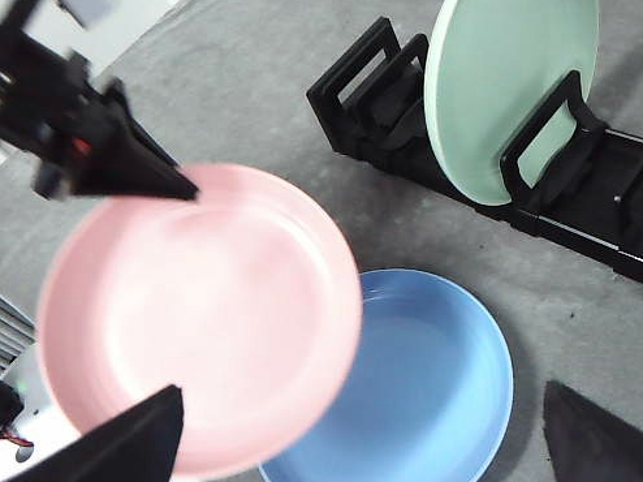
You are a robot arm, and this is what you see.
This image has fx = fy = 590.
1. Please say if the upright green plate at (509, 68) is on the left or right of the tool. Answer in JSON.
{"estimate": "right"}
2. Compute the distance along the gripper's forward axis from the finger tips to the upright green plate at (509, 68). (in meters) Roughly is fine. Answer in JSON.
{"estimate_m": 0.37}
